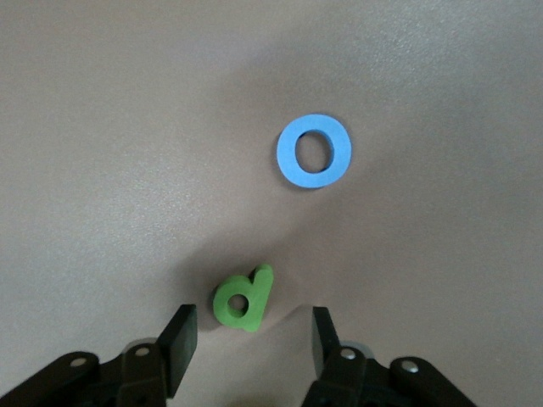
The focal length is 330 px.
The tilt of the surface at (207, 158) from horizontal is 0 deg.
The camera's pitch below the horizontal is 82 deg.
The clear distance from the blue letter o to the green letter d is 4.0cm.
